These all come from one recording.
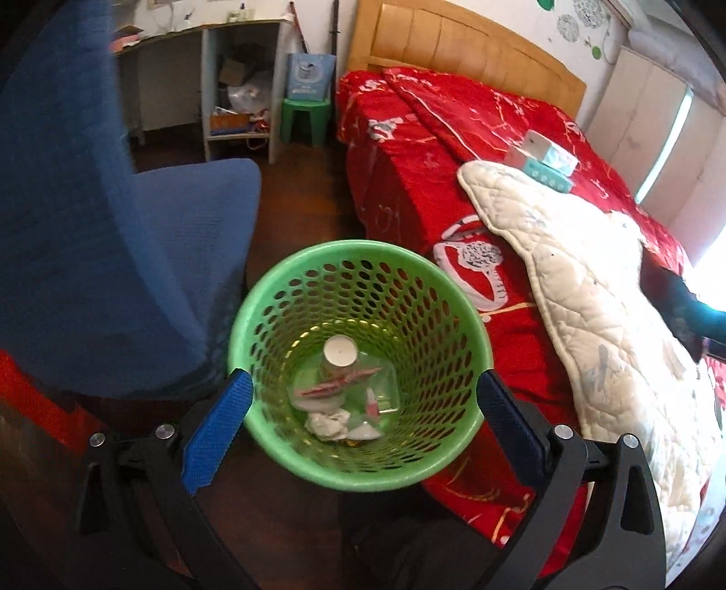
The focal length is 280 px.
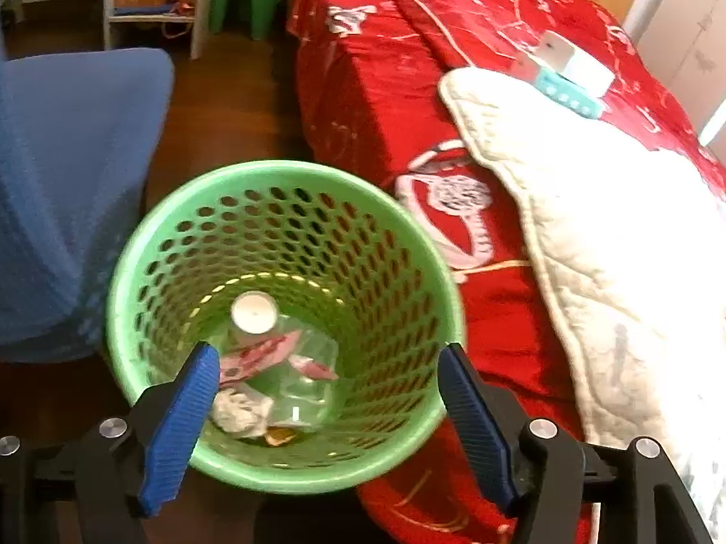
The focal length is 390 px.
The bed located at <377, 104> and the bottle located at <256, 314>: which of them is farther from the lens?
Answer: the bed
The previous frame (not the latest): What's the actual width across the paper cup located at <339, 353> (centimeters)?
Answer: 5.3cm
